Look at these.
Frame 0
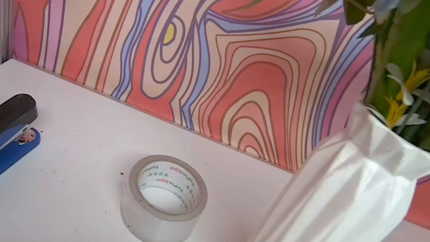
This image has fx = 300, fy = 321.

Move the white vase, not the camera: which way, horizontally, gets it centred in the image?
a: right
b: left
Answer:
b
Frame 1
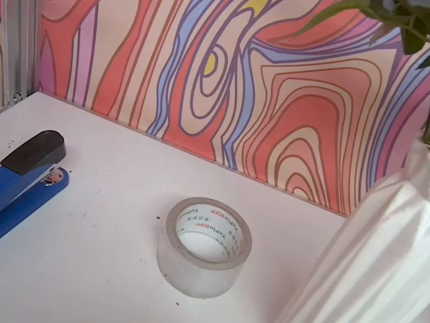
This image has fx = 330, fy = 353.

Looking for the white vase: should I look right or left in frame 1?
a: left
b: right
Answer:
b
